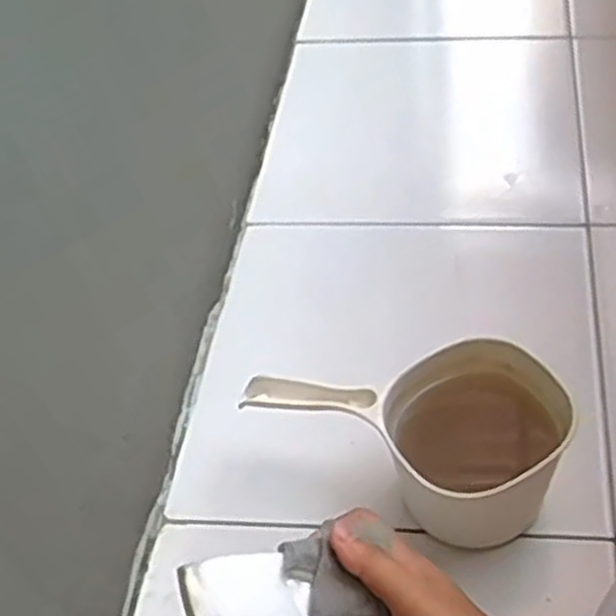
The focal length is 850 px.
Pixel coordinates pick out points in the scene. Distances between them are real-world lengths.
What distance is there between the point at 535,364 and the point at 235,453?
302 millimetres

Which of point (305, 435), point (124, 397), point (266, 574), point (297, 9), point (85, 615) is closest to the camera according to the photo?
point (266, 574)

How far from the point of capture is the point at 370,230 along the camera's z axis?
976mm

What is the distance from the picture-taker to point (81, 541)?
24.99 inches

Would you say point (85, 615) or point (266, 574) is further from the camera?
point (85, 615)

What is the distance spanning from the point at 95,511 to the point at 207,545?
11.9cm

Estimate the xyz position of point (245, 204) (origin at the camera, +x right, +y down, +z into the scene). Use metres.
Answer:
(-0.072, -0.121, 1.037)

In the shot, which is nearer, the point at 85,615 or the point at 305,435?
the point at 85,615

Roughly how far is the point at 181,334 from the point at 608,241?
0.472m

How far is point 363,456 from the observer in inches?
29.95

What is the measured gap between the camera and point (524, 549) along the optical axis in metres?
0.695

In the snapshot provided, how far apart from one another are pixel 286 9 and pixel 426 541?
0.855 metres

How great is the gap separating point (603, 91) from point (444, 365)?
62.9 cm

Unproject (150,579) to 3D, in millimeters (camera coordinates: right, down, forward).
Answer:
(-132, 231, 714)

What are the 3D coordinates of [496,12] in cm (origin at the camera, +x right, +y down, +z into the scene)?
(34.1, -52.7, 154.9)

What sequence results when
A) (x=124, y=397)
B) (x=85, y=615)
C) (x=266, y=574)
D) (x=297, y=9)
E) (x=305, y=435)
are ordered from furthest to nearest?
1. (x=297, y=9)
2. (x=305, y=435)
3. (x=124, y=397)
4. (x=85, y=615)
5. (x=266, y=574)

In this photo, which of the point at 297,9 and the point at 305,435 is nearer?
the point at 305,435

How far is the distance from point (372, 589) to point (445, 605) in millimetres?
39

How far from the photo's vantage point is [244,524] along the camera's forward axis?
74.4 cm

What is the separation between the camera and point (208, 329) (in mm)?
918

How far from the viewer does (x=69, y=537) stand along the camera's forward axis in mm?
618

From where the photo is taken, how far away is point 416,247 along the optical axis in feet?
3.174

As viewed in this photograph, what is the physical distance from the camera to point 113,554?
0.699 m
